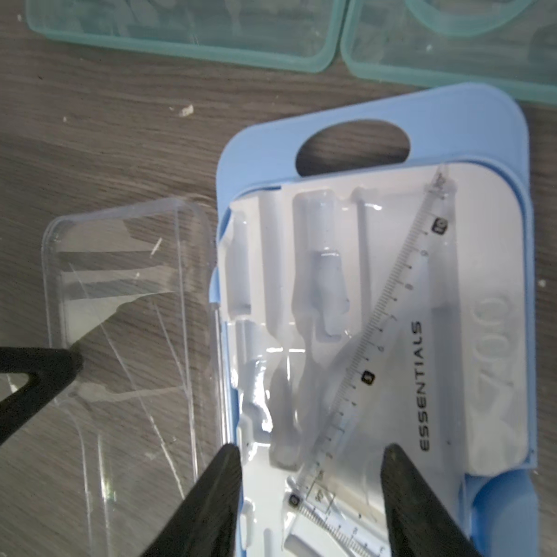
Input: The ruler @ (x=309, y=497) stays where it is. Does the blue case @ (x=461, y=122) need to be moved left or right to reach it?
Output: left
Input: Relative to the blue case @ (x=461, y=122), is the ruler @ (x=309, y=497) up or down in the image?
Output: down
